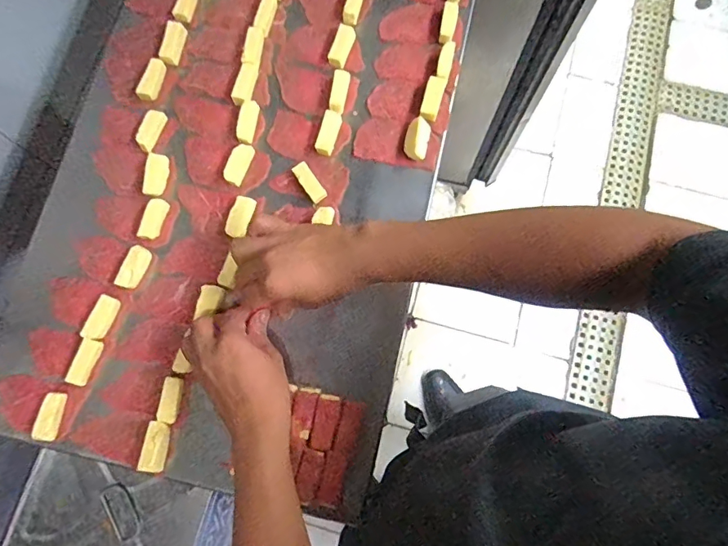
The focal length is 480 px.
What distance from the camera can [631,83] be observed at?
1.714 metres

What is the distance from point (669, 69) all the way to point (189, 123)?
204.3 cm

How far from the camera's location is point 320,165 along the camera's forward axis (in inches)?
22.07

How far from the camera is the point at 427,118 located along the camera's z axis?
1.834ft

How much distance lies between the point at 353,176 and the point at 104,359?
13.22 inches

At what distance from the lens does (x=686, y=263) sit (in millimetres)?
297

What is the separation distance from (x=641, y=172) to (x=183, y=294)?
5.115 ft

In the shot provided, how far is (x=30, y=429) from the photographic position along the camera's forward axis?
499mm

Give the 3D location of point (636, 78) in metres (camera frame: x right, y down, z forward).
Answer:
(0.979, -0.699, 1.707)

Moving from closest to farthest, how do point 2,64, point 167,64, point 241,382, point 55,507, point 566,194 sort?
point 241,382 → point 167,64 → point 55,507 → point 2,64 → point 566,194

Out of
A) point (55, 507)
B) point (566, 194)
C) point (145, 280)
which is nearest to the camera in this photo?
point (145, 280)

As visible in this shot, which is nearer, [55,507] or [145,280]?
[145,280]

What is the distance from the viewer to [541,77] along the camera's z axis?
87.1cm

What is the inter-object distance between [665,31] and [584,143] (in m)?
0.604

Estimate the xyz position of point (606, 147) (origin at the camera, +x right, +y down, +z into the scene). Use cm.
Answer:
(82.0, -42.4, 161.0)

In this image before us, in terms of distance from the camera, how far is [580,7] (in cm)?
71.2

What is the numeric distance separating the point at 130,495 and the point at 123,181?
0.422 meters

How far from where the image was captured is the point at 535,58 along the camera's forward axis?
828 millimetres

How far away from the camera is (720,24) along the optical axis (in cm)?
180.3

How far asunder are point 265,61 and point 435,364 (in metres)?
1.037

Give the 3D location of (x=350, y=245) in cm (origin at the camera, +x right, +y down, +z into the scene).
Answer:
(-1.2, -2.5, 42.9)

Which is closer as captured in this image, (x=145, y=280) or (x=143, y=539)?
(x=145, y=280)
